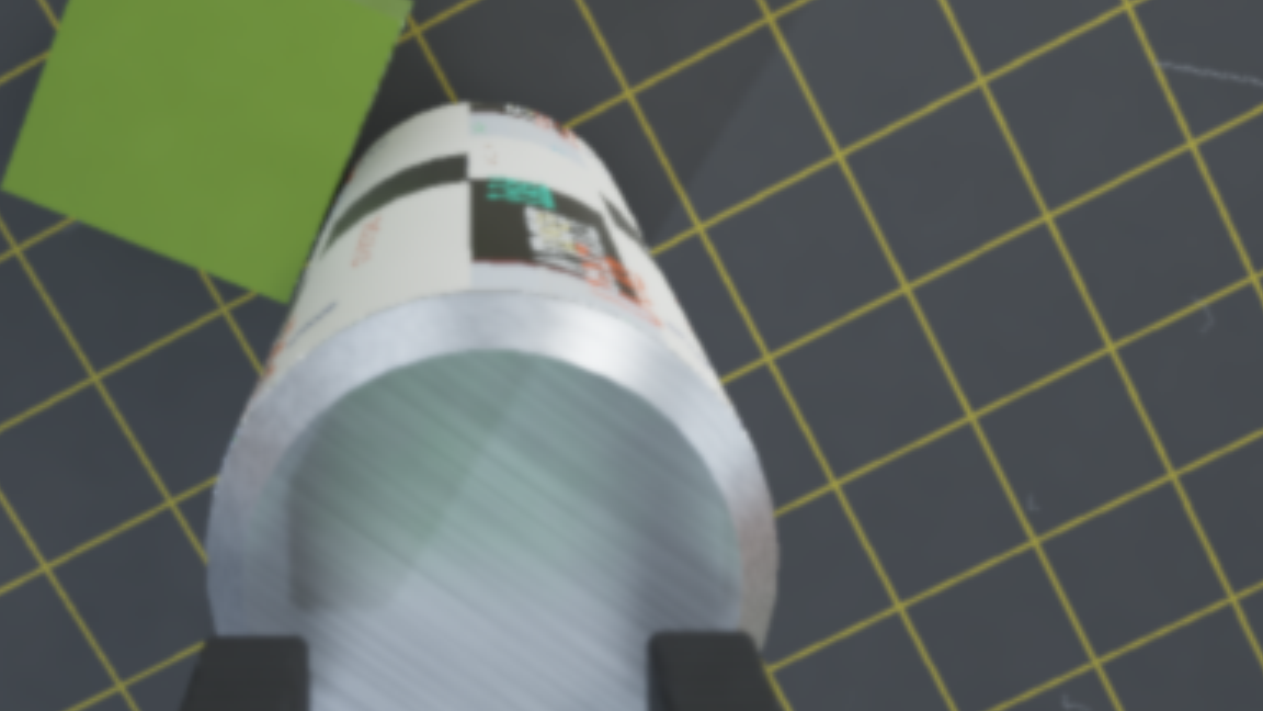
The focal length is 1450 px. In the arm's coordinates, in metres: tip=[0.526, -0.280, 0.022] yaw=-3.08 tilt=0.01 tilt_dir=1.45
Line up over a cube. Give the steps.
Cube: pixel (205, 93)
Going straight down, the gripper lands at: (477, 668)
Offset right in the picture ≈ -0.038 m
Offset up in the picture ≈ 0.042 m
Picture right, in the arm's axes = (cos(yaw), sin(yaw)) = (cos(-3.08), sin(-3.08)) = (-0.998, -0.062)
Picture up, in the arm's axes = (-sin(yaw), cos(yaw)) = (0.062, -0.998)
Move = offset right * picture right + offset up * picture up = -0.038 * (-0.998, -0.062) + 0.042 * (0.062, -0.998) = (0.041, -0.040) m
Goal = tip + move = (0.526, -0.280) + (0.041, -0.040) = (0.567, -0.320) m
Distance to move = sqrt(0.041^2 + (-0.040)^2) = 0.057 m
Lined up to begin with (within 0.02 m)? 0.057 >= 0.02, so no
